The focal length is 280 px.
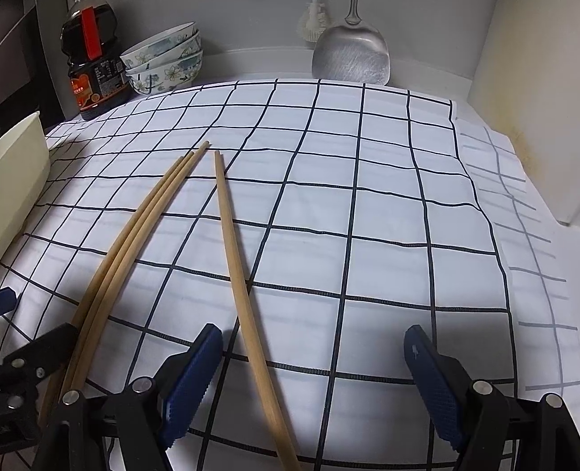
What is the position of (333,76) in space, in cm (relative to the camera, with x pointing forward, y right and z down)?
(27.7, 4.5, -18.5)

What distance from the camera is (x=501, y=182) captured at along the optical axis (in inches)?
7.57

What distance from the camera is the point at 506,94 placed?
228 mm

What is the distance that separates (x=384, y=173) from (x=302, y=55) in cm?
28.0

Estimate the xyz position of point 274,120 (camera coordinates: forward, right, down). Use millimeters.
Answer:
(247, -17, -110)

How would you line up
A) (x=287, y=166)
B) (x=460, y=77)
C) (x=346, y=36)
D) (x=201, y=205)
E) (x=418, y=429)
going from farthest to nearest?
(x=460, y=77), (x=346, y=36), (x=287, y=166), (x=201, y=205), (x=418, y=429)

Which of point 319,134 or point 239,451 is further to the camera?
point 319,134

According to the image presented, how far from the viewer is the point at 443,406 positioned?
62mm

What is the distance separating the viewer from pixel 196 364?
0.084m

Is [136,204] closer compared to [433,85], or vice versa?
[136,204]

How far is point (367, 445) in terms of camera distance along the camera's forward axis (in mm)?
83

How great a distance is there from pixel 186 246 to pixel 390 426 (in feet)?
0.465

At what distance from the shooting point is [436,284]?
0.423 feet

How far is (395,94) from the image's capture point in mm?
245

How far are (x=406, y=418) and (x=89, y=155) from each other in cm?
37.3

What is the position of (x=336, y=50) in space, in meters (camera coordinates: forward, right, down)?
(0.262, 0.047, -0.215)

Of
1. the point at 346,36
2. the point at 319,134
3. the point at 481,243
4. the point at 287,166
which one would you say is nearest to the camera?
the point at 481,243

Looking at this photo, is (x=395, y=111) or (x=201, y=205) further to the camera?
(x=395, y=111)

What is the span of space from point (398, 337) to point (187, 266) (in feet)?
0.381

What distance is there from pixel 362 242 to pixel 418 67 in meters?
0.351

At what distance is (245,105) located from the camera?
264mm

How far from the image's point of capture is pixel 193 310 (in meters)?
0.128

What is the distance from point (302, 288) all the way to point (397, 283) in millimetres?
49
